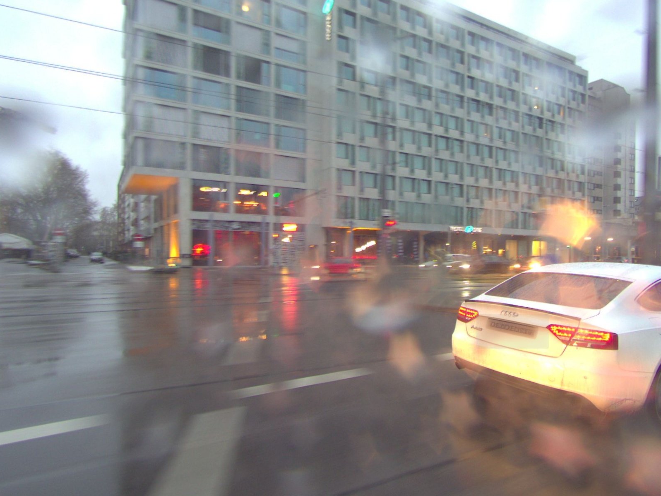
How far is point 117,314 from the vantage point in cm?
3186

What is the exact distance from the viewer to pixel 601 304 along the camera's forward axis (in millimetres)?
3442

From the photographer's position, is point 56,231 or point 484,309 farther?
point 56,231

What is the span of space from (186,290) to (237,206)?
34.3 ft

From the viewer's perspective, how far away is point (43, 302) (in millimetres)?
29298

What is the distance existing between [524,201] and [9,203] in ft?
107

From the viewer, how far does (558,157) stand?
13.8m

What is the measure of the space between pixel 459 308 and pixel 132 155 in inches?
1533

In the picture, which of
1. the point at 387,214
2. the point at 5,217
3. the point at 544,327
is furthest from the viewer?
the point at 5,217

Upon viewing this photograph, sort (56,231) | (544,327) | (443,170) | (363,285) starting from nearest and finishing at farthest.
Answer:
(544,327), (363,285), (56,231), (443,170)

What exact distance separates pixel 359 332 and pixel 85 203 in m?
26.2

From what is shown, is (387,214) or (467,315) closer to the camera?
(467,315)

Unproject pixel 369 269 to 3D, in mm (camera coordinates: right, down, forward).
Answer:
(1452, 761, 15339)

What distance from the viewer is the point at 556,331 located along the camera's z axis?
10.3 ft

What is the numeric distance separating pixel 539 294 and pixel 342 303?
39.6 feet

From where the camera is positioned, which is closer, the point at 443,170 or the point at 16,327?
the point at 16,327

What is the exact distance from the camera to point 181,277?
37.8m

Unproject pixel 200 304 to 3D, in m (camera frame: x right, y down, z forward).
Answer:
(-3.33, 1.40, 10.29)

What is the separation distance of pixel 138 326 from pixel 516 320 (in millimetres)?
34208

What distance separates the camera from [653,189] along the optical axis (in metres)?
11.3

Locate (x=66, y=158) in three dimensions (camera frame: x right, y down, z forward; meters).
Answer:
(-19.64, -6.40, 29.75)

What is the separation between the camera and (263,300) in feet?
36.9

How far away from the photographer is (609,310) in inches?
133
